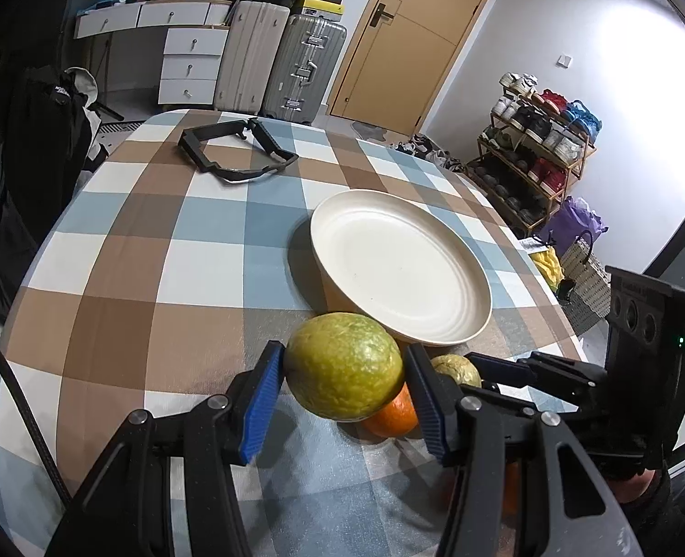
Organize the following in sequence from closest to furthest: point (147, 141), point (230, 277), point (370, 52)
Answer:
point (230, 277) < point (147, 141) < point (370, 52)

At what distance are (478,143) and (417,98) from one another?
0.915 metres

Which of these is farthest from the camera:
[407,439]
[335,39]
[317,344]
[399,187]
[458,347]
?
[335,39]

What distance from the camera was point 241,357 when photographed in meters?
0.169

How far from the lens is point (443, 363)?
17.3cm

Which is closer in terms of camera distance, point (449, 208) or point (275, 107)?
point (449, 208)

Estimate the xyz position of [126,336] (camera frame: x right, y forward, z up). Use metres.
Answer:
(-0.142, 0.143, -0.038)

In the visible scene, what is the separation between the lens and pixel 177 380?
0.465 feet

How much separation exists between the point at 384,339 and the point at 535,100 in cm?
182.8

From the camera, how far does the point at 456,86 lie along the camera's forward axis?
1973 millimetres

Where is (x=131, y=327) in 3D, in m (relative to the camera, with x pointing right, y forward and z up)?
(-0.141, 0.148, -0.033)

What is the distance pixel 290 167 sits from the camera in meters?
0.347

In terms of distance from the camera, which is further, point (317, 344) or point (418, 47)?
point (418, 47)

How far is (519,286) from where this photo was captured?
365mm

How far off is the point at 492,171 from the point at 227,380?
6.330 feet

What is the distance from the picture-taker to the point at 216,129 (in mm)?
330

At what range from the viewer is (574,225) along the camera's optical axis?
1014 millimetres

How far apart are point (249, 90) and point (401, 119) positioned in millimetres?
1520

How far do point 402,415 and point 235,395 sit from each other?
0.102m

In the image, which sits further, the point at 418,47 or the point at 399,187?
the point at 418,47

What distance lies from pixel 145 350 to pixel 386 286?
203mm

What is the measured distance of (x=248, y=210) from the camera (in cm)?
26.4

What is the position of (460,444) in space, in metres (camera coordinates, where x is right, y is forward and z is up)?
(0.033, 0.065, -0.047)
